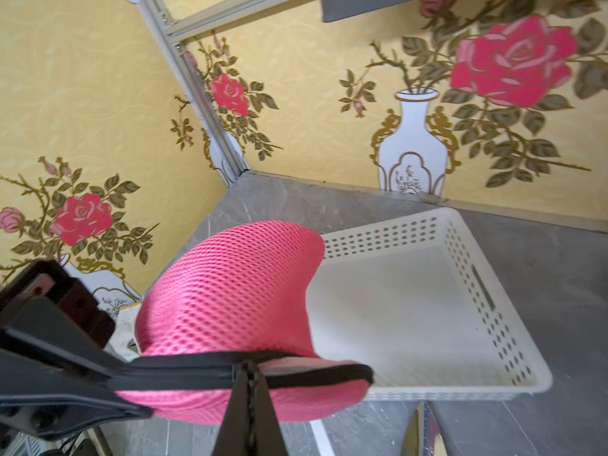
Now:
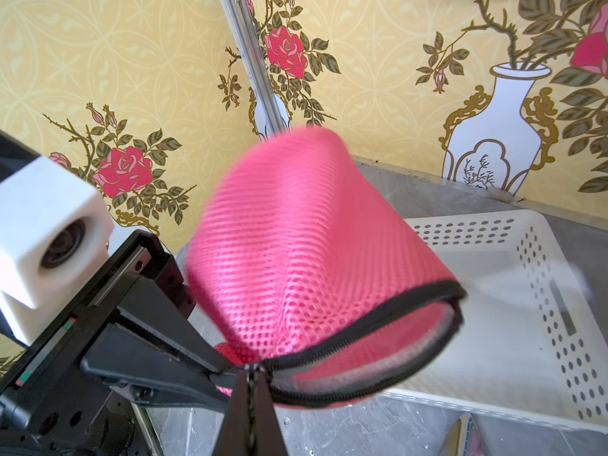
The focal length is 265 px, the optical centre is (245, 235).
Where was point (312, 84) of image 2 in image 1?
[256, 120]
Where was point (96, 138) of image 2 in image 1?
[50, 189]
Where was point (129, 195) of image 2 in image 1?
[89, 240]
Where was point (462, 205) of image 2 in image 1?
[398, 211]
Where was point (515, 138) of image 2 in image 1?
[428, 149]
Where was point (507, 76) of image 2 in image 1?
[408, 100]
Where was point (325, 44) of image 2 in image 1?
[261, 85]
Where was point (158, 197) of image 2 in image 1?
[121, 239]
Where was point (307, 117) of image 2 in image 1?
[258, 149]
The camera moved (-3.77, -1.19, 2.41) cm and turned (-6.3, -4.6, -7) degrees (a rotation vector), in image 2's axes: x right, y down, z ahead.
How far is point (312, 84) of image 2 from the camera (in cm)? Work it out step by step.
In image 1: (256, 120)
Lens distortion: small, but non-square pixels can throw off triangulation
Depth ≈ 65.5 cm
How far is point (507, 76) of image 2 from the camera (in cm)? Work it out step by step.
In image 1: (408, 100)
Lens distortion: small, but non-square pixels can throw off triangulation
Depth ≈ 39.0 cm
